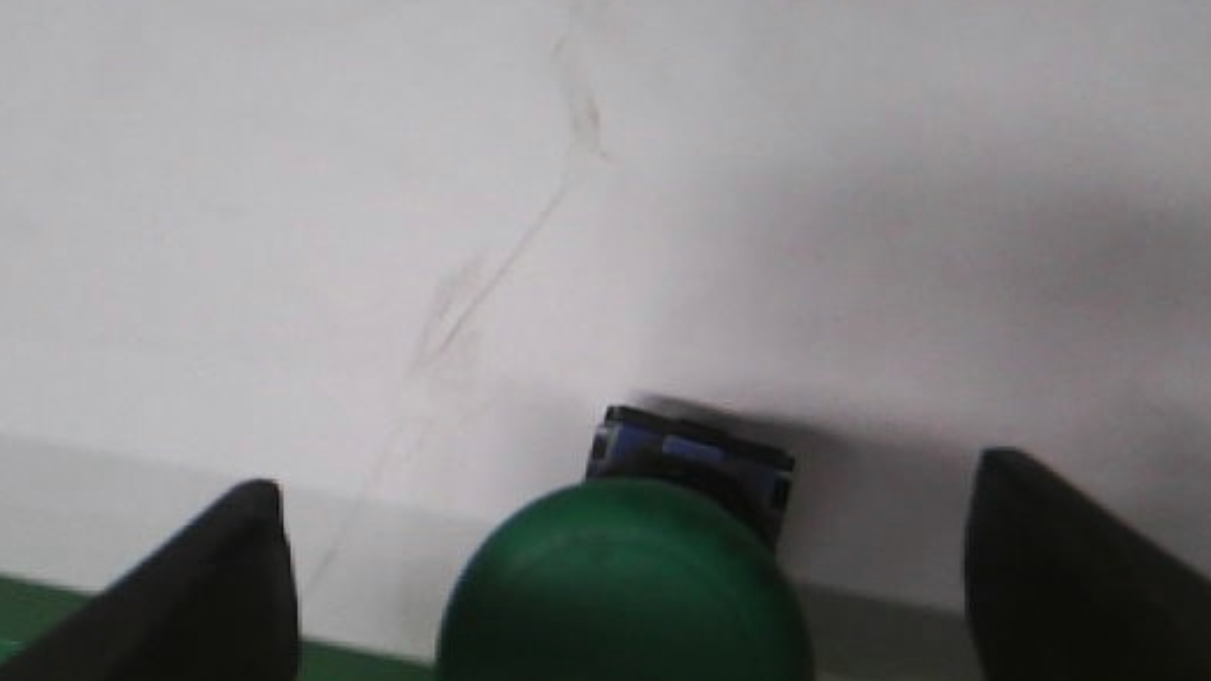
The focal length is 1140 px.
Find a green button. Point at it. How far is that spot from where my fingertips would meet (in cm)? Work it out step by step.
Where the fingertips would meet: pixel (647, 554), depth ~ 11.7 cm
Green button: pixel (628, 651), depth ~ 11.7 cm
Forward = object depth - fingertip depth = 11.7 - 11.7 = 0.0 cm
Right of the fingertips ~ -0.2 cm
Down from the fingertips ~ 1.0 cm
Straight-line distance = sqrt(forward**2 + right**2 + down**2) = sqrt(0.0**2 + (-0.2)**2 + 1.0**2) = 1.0 cm
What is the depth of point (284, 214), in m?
0.204
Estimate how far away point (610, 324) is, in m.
0.196
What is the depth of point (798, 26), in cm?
19.6
